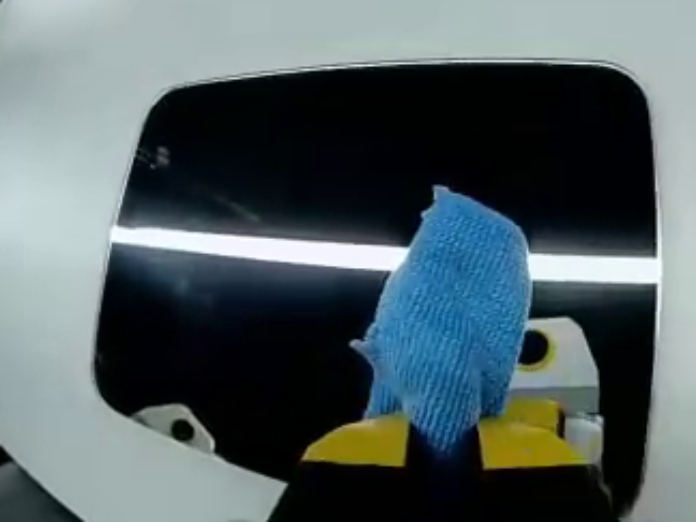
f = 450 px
Along the viewing direction, how far away is the blue cleaning cloth at pixel (447, 316)?
A. 4.3 inches B. 7.3 inches
Answer: A
Camera-to-point (76, 291) range?
A. 13.6 inches B. 8.6 inches
Answer: B
Give me the depth of point (370, 312).
A. 4.0 inches B. 5.8 inches
Answer: B
Distance, point (76, 291) to the blue cleaning cloth at pixel (447, 316)?
A. 8.2 inches B. 5.0 inches
Answer: A
Of point (187, 415) and point (458, 209), which one is farther from the camera?
A. point (187, 415) B. point (458, 209)
Answer: A
Next, the distance between point (583, 426) and point (198, 41).
A. 2.5 inches B. 10.0 inches C. 3.9 inches D. 6.3 inches
Answer: B
